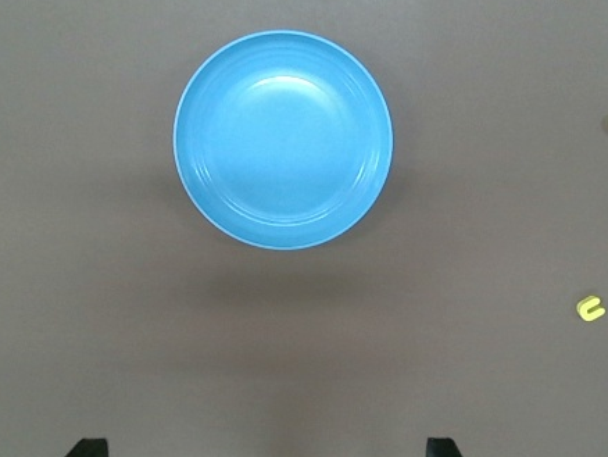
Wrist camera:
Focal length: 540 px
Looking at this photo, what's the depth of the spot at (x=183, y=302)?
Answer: Looks like 0.56 m.
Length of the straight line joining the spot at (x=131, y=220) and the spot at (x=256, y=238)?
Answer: Looks like 0.13 m.
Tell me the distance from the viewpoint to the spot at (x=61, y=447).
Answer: About 0.61 m from the camera.
